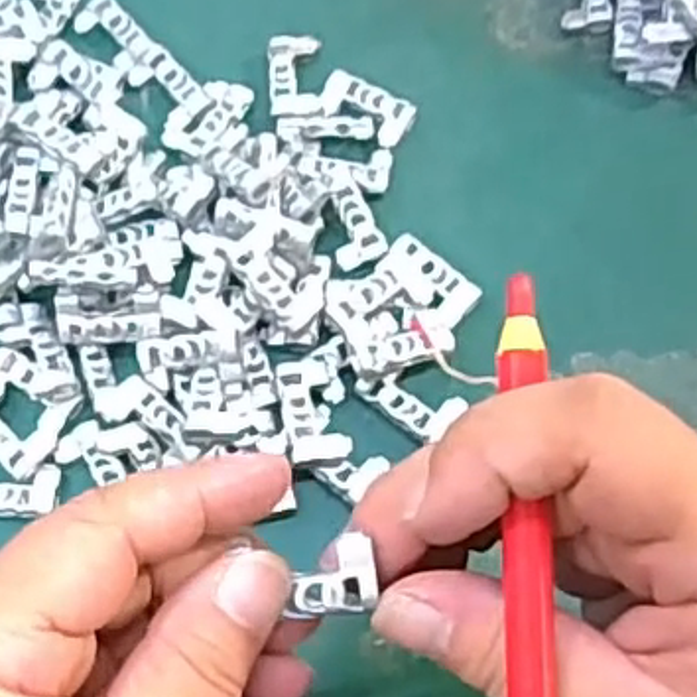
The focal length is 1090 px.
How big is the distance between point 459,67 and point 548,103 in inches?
1.21

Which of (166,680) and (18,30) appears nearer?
(166,680)

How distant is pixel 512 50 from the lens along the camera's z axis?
1.217 feet

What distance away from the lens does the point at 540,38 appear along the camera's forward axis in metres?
0.372

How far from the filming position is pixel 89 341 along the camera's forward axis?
311 mm

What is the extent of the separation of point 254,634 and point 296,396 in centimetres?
10.9

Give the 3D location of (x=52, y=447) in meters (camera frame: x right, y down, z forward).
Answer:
(-0.084, 0.028, 0.302)

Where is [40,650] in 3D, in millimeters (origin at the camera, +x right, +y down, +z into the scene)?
(-53, 52, 180)

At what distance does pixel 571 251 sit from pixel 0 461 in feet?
0.590

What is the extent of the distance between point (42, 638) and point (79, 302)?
0.144m

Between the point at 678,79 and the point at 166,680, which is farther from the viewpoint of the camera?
the point at 678,79

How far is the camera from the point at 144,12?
36.9cm

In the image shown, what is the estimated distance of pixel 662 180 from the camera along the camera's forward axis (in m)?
0.352

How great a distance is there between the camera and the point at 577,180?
352 mm

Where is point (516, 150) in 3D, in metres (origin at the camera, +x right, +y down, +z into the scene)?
(0.052, -0.061, 0.356)

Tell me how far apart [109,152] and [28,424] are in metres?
0.088

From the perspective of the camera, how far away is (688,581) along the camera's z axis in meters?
0.187

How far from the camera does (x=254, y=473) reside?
20.9 centimetres

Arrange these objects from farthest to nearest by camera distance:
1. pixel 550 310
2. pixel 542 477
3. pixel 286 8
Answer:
pixel 286 8 → pixel 550 310 → pixel 542 477

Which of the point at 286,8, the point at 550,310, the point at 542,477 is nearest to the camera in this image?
the point at 542,477

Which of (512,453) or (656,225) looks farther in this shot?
(656,225)

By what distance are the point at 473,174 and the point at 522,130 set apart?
0.075 feet

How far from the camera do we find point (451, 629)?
204 millimetres
